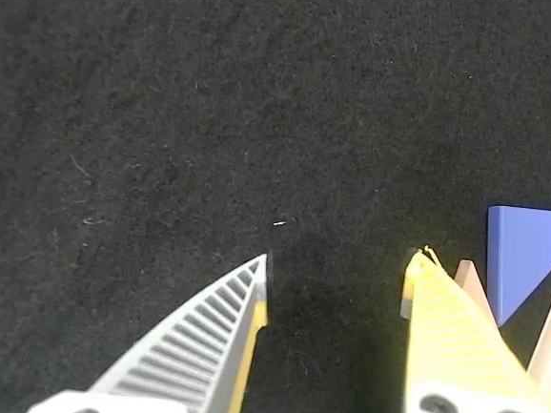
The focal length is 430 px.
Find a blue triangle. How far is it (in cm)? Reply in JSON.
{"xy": [528, 245], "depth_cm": 17.2}
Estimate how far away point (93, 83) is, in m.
0.148
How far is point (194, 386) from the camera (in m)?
0.080
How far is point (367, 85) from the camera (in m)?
0.171
